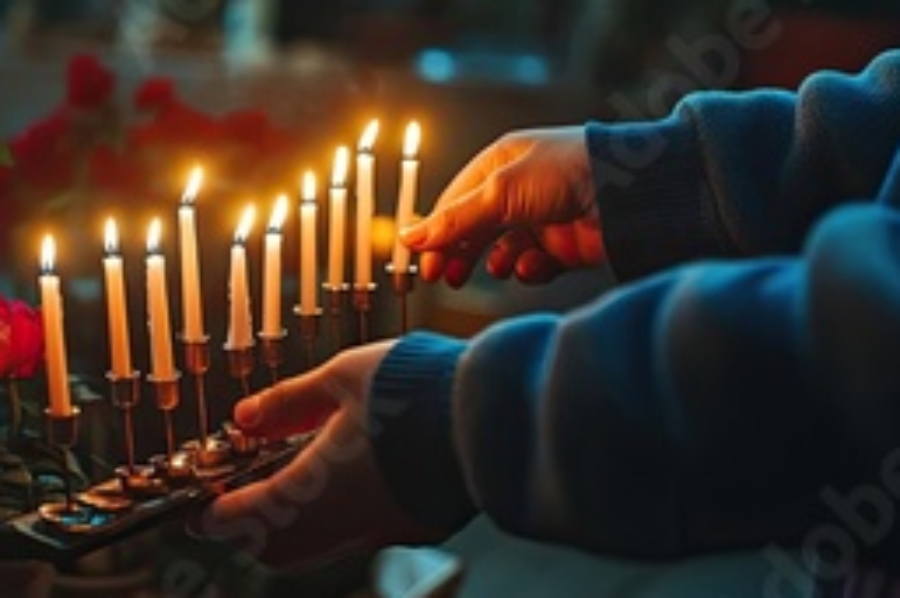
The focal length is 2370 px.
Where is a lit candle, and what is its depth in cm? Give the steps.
Position in the image: (54, 330)
Endpoints: (47, 236), (61, 414)
Span in the image = sqrt((61 - 47)^2 + (414 - 236)^2) = 179 px
Actual span: about 9.1 cm
Depth = focal length * actual span / span in the image = 2370 * 9.1 / 179 = 120.5 cm
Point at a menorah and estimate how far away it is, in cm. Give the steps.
Position in the image: (243, 361)
Endpoints: (26, 550), (418, 131)
Span in the image = sqrt((418 - 26)^2 + (550 - 131)^2) = 574 px
Actual span: about 29.9 cm
Depth = focal length * actual span / span in the image = 2370 * 29.9 / 574 = 123.5 cm
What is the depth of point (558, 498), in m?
0.99
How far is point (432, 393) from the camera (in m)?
1.04
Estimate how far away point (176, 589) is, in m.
1.48
